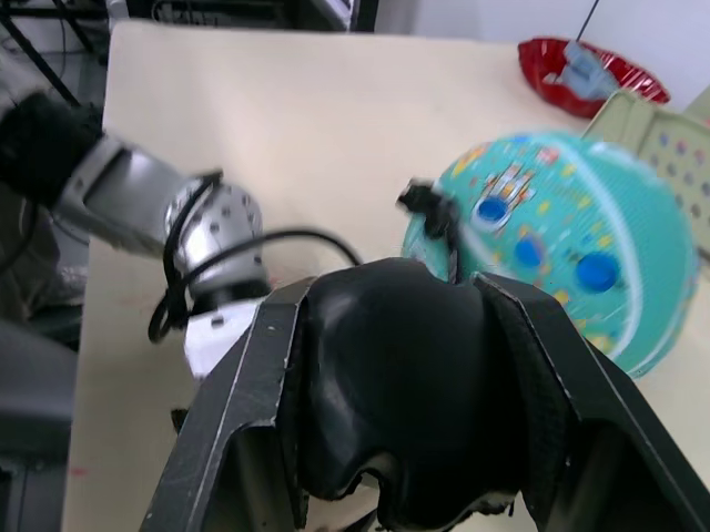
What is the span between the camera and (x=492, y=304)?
0.265 ft

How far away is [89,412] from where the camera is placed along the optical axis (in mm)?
261

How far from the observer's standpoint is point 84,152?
0.246 m

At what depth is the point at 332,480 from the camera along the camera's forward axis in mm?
64

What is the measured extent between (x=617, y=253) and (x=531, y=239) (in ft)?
0.127

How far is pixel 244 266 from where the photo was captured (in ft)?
0.830

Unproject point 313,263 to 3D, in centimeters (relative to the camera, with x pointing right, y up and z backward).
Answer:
(-3.6, -0.2, -35.8)

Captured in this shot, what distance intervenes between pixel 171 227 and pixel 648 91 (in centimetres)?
71.1

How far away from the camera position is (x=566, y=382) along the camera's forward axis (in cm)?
5.9

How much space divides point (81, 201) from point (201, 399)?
237 mm

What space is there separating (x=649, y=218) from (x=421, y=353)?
19.6 cm

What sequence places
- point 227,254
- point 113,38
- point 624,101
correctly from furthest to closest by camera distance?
point 113,38, point 624,101, point 227,254

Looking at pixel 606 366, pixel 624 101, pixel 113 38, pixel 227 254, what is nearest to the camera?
pixel 606 366

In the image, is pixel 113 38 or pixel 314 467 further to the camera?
pixel 113 38

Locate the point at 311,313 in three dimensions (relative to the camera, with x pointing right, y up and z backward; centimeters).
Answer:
(-0.8, -0.9, -7.6)

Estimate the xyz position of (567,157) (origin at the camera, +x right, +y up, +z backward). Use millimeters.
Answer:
(110, 54, -226)

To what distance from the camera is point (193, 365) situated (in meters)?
0.184

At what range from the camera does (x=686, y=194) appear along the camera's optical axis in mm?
411

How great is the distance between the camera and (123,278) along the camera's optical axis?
1.089ft

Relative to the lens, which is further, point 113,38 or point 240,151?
point 113,38

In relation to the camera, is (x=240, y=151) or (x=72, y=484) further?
(x=240, y=151)

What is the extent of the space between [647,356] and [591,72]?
1.932 ft
